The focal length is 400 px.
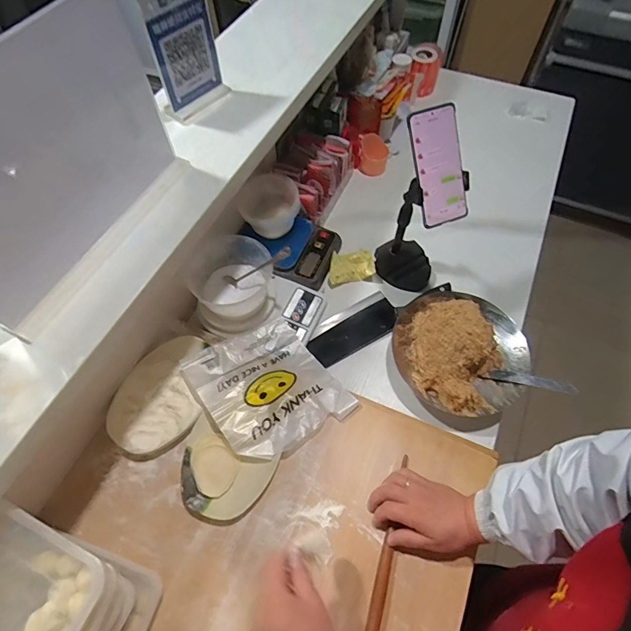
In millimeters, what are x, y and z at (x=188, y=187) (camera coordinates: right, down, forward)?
(-169, -170, 532)

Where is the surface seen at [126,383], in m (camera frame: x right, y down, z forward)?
(-0.302, 0.110, 0.640)

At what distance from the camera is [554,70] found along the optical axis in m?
1.539

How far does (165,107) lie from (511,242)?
78.1cm

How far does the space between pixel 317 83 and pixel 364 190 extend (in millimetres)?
308

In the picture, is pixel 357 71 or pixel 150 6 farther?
pixel 357 71

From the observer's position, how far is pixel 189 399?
2.115ft

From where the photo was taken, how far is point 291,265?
79.0 centimetres

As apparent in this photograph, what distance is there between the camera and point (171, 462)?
0.610 metres

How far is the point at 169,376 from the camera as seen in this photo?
0.659m

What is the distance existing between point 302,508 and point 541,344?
1623 millimetres

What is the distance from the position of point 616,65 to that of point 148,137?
1743 mm

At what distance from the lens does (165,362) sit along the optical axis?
667 millimetres

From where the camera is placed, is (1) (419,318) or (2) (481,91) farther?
(2) (481,91)

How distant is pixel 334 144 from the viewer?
2.904 ft

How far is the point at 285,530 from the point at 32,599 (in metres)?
0.289

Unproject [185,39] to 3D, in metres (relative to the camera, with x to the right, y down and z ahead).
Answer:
(-0.178, -0.378, 0.547)

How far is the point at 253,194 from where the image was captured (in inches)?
32.86

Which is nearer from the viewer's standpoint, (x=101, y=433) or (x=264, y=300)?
(x=101, y=433)

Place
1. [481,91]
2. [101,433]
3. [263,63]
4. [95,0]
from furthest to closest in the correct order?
[481,91]
[263,63]
[101,433]
[95,0]

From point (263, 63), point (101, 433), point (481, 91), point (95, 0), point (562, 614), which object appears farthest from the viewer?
point (481, 91)

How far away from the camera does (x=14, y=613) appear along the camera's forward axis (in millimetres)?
395

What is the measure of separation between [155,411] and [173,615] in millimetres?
272
